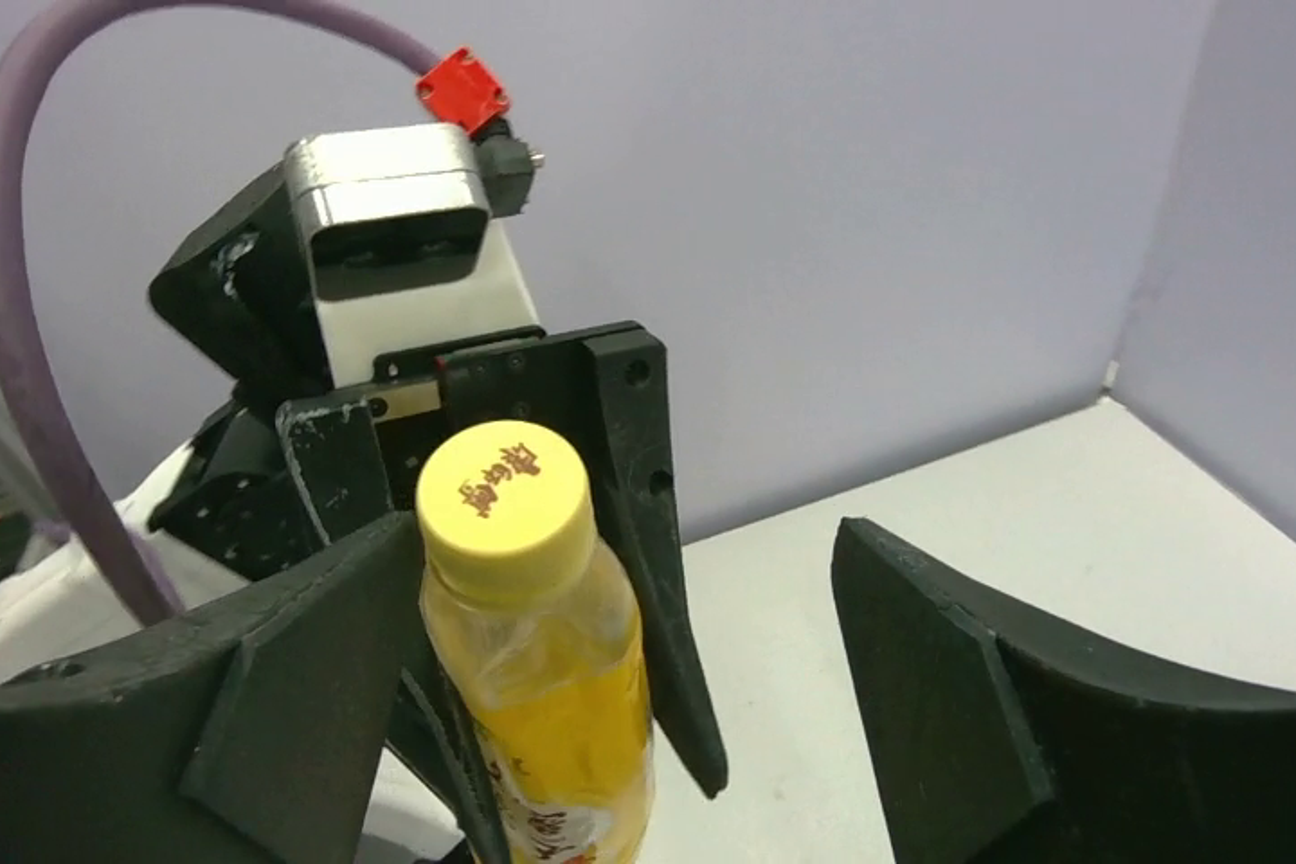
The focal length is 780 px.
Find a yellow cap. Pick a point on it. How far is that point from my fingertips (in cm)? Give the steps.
Where the fingertips would meet: at (624, 527), depth: about 14.9 cm
Yellow cap: at (504, 504), depth: about 13.1 cm
Forward = object depth - fingertip depth = 13.1 - 14.9 = -1.8 cm
Right of the fingertips: about -2.0 cm
Down from the fingertips: about -0.6 cm
Straight-line distance = sqrt(forward^2 + right^2 + down^2) = sqrt((-1.8)^2 + (-2.0)^2 + (-0.6)^2) = 2.8 cm
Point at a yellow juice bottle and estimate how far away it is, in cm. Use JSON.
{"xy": [531, 616], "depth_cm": 14.0}
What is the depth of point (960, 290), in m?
0.766
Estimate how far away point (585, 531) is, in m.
0.139
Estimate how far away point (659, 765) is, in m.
0.679
